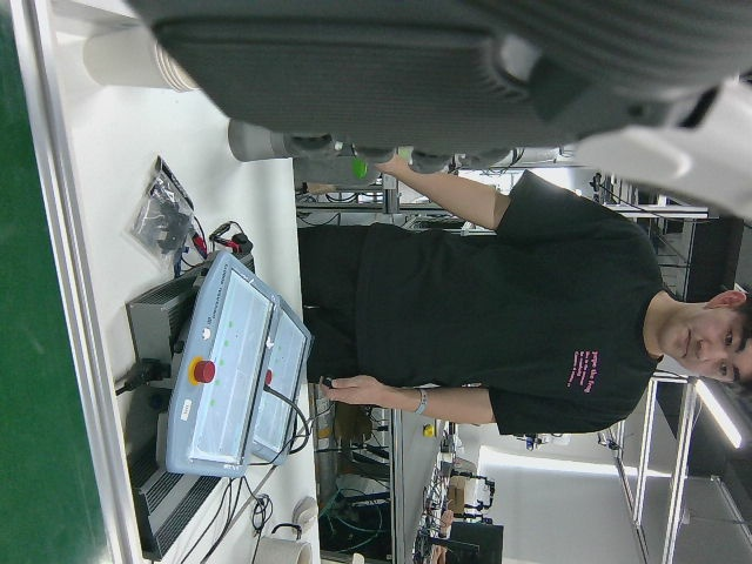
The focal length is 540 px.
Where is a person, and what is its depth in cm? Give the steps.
Position in the image: (504, 316)
Opposite edges: (509, 433), (540, 178)
Size in the image = √((540 − 509)² + (433 − 178)²) = 257 px
Real size ≈ 54.1 cm
Distance = focal length × real size / size in the image = 540 × 54.1 / 257 = 113.7 cm
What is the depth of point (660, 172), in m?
0.100
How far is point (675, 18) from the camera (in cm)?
6.5
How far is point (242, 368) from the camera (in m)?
0.816
